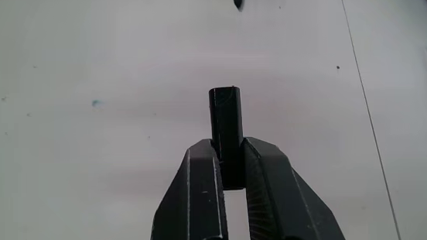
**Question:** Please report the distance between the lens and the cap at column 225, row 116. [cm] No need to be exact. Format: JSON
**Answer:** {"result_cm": 10}

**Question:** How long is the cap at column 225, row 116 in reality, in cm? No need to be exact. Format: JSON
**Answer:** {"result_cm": 3}

